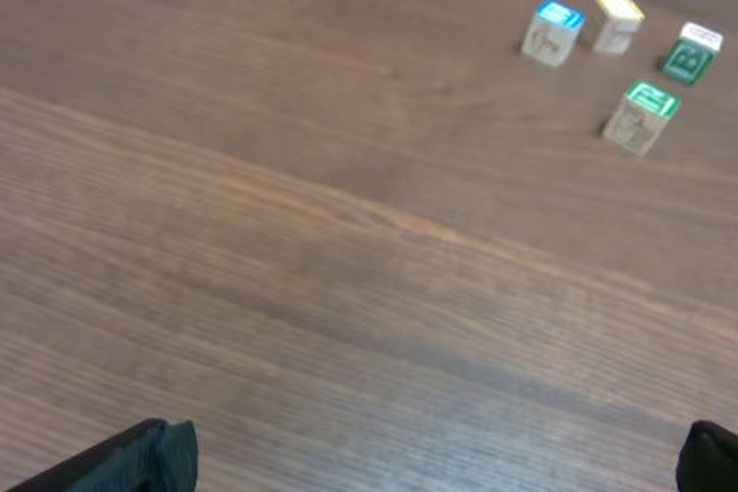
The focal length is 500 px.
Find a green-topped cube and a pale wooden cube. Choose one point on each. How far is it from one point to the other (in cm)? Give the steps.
Green-topped cube: pixel (696, 47), depth ~ 36.9 cm
Pale wooden cube: pixel (558, 22), depth ~ 34.0 cm
Difference in the image plane ~ 11.3 cm
Depth difference = 36.9 - 34.0 = 2.9 cm
Total distance = sqrt(difference in the image plane**2 + depth difference**2) = sqrt(11.3**2 + 2.9**2) = 11.7 cm
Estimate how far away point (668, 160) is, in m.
0.32
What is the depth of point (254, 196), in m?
0.23
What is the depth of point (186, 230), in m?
0.21
